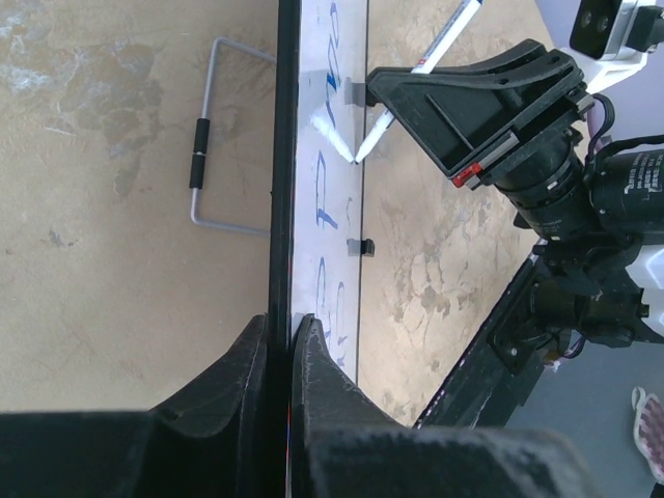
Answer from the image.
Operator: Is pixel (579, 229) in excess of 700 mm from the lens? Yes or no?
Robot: no
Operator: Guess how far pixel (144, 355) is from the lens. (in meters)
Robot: 0.326 m
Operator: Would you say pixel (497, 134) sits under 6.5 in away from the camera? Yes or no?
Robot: no
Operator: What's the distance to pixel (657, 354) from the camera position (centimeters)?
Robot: 76.7 cm
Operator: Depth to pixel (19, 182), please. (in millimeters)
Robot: 282 mm
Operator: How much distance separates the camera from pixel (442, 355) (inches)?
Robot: 19.8 in
